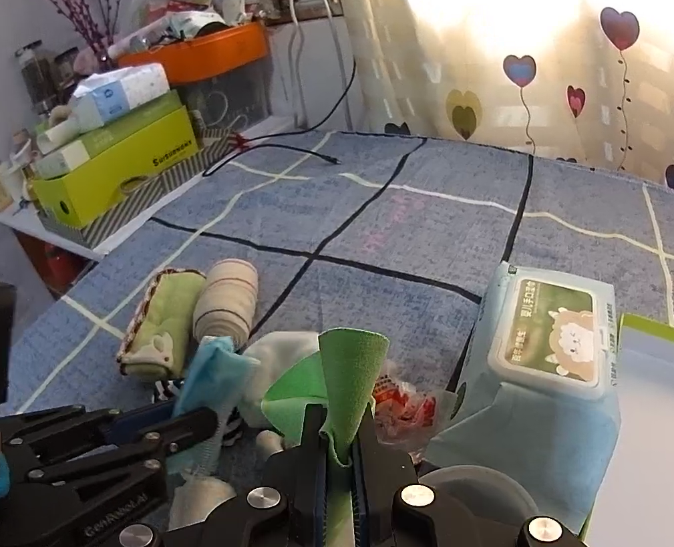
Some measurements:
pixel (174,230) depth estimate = 48.2cm
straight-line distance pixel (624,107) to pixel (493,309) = 49.9cm
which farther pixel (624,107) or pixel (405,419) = Pixel (624,107)
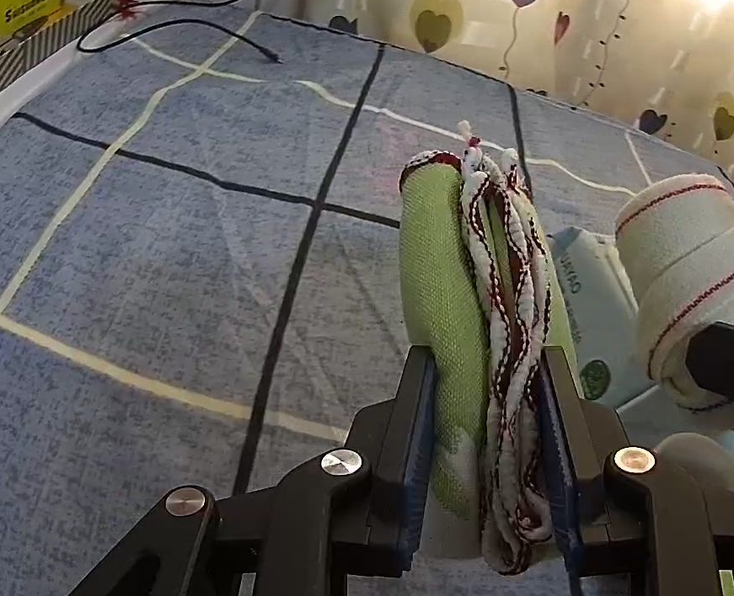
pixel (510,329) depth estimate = 11.2cm
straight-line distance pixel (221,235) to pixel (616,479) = 28.3cm
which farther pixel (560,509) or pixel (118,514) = Pixel (118,514)
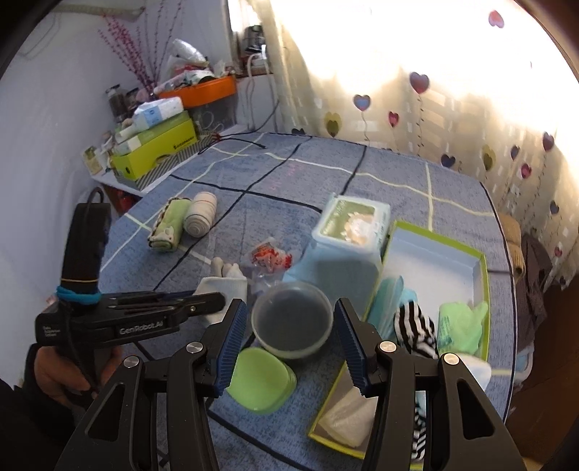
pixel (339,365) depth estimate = 20.0cm
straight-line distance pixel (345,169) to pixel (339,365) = 38.4cm
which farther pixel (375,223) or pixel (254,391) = Pixel (375,223)
